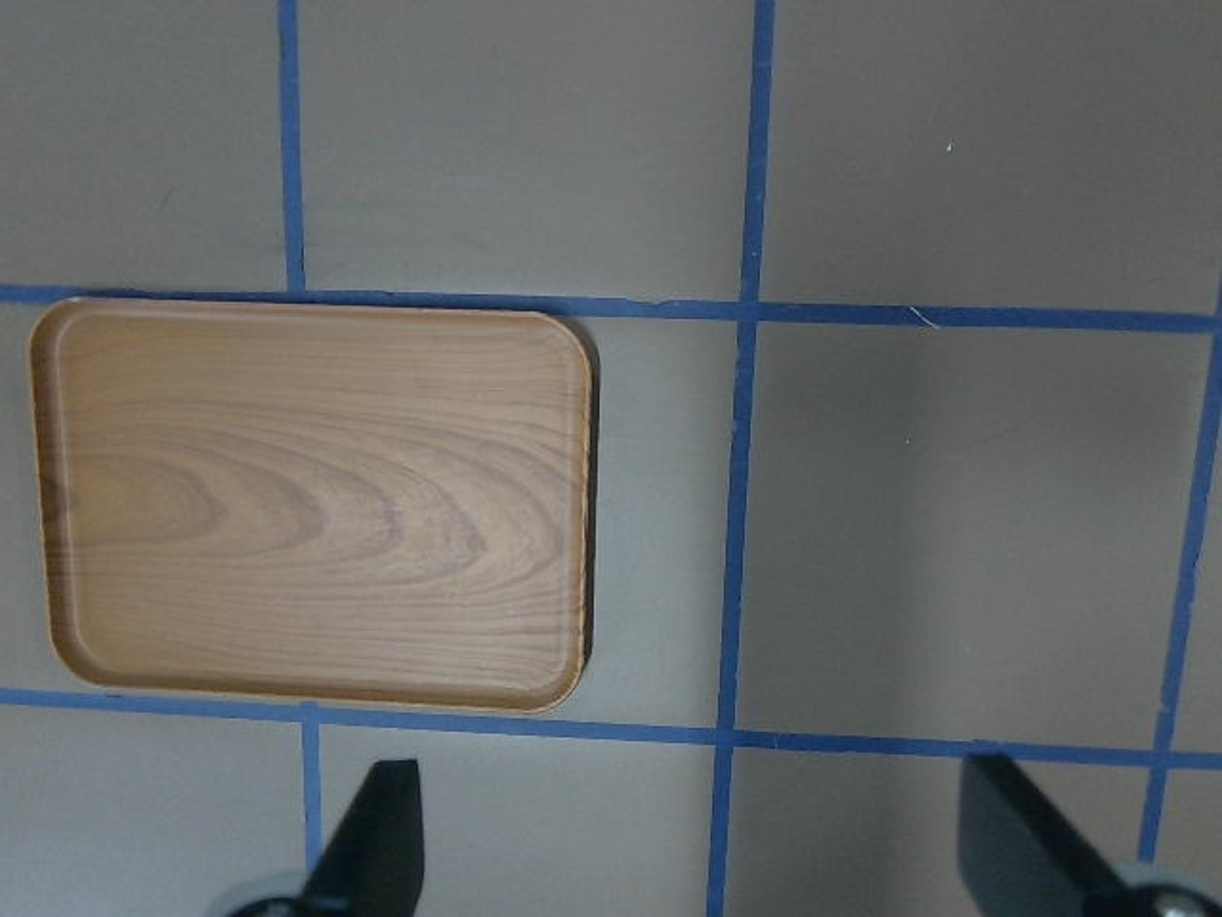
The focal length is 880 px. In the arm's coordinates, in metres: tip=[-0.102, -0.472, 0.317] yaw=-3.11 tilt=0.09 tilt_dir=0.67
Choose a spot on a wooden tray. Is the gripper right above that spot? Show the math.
Wooden tray: pixel (312, 501)
Where the gripper would land: (682, 473)
Gap right in the image: about -0.206 m
Gap up in the image: about -0.017 m
Image right, in the arm's axes = (cos(yaw), sin(yaw)) = (cos(-3.11), sin(-3.11)) = (-1.000, -0.032)
Image up, in the arm's axes = (-sin(yaw), cos(yaw)) = (0.032, -1.000)
Move = gap right * image right + gap up * image up = -0.206 * (-1.000, -0.032) + (-0.017) * (0.032, -1.000) = (0.205, 0.024) m
Goal = tip + move = (-0.102, -0.472) + (0.205, 0.024) = (0.103, -0.448) m
Distance to move = sqrt(0.205^2 + 0.024^2) = 0.206 m
Lined up (within 0.02 m)? 0.206 >= 0.02, so no
